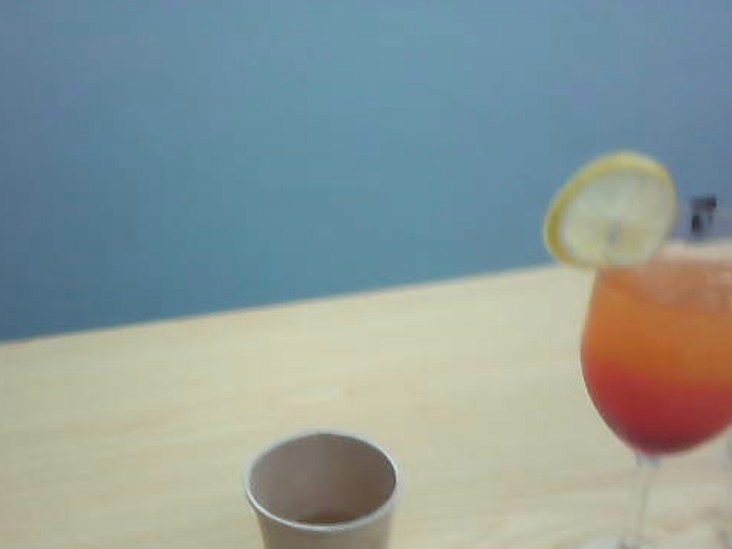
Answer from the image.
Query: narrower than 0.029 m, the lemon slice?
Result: No.
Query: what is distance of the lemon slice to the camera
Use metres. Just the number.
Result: 0.289
